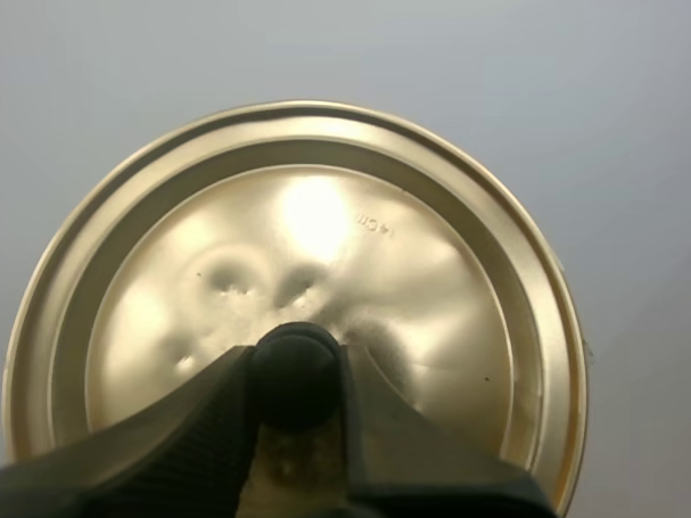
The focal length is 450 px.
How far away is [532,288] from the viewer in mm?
137

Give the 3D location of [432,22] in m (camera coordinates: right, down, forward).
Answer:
(0.073, -0.200, 0.368)

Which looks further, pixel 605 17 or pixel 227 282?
pixel 605 17

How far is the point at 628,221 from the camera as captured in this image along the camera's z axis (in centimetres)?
41.1

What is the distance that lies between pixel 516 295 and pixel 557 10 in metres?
0.356

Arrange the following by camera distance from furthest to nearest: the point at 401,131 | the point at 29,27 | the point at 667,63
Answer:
the point at 667,63, the point at 29,27, the point at 401,131

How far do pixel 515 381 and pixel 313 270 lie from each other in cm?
7.4

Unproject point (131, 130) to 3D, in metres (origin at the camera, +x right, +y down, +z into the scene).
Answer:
(-0.171, -0.103, 0.350)

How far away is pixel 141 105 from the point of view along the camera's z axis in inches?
13.79

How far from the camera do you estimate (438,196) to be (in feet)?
0.472

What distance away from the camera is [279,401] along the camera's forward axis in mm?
117

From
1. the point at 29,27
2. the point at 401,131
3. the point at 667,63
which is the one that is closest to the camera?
the point at 401,131

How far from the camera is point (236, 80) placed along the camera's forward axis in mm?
358

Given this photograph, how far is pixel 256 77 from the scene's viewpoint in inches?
14.14

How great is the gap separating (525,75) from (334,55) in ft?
0.548

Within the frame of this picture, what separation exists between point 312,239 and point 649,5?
430 mm

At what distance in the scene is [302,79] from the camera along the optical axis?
362 millimetres

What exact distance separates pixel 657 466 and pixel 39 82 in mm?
697

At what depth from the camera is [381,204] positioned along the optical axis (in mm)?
149

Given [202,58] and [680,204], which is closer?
[202,58]

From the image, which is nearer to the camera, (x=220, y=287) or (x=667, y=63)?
(x=220, y=287)

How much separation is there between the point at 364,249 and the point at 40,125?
0.324 metres

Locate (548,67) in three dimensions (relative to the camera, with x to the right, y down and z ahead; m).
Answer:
(0.177, -0.168, 0.382)
